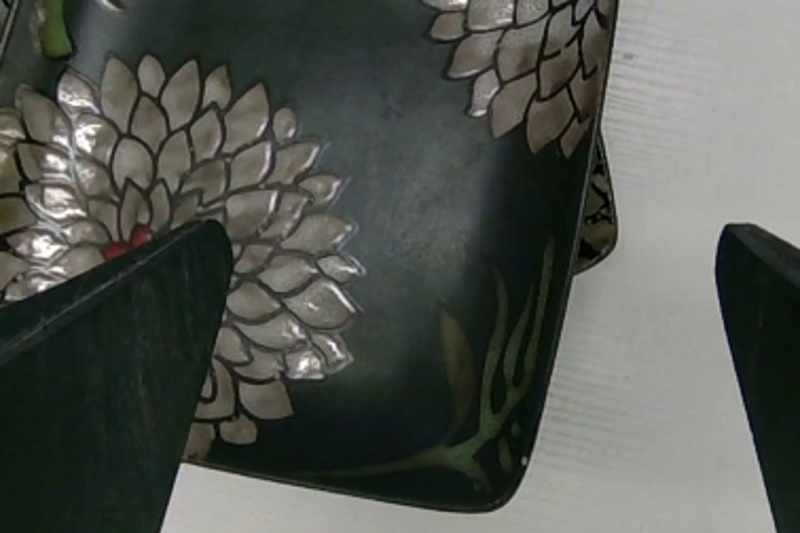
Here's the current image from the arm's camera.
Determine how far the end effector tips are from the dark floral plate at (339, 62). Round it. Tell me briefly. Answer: 14 cm from the fingertips.
